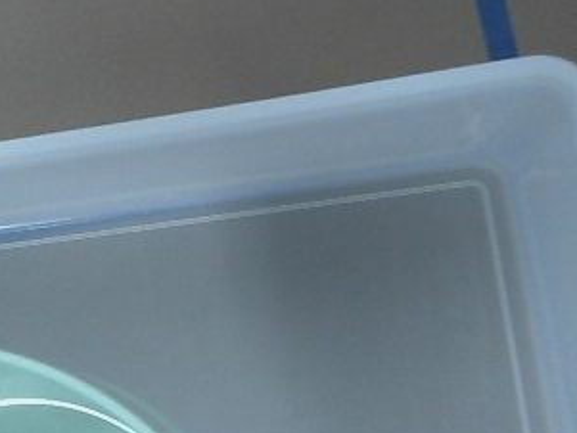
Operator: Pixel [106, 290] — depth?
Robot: 11.6 inches.
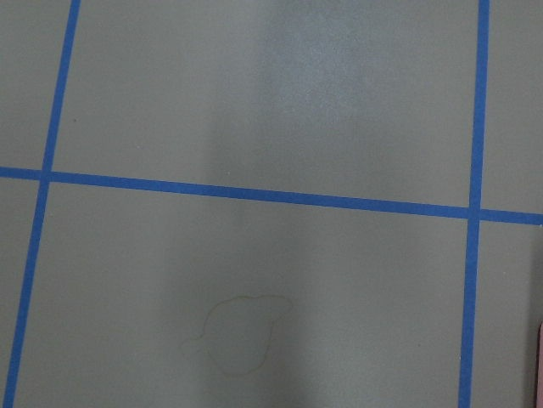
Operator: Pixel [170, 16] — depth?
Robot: 15.3 inches.
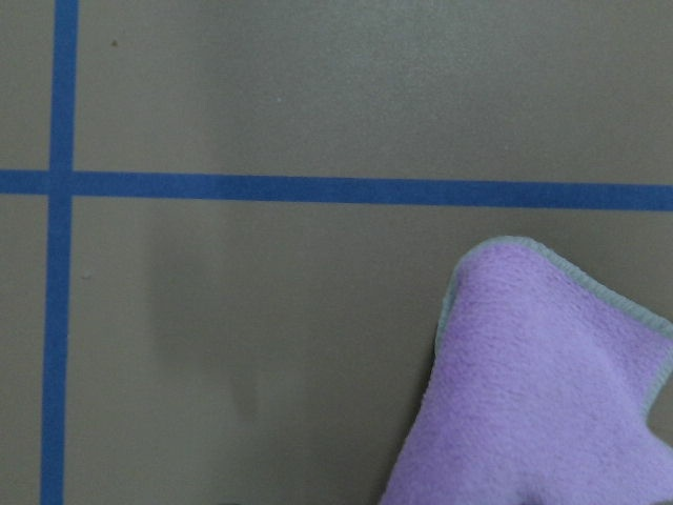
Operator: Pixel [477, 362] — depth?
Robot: 5.8 inches.
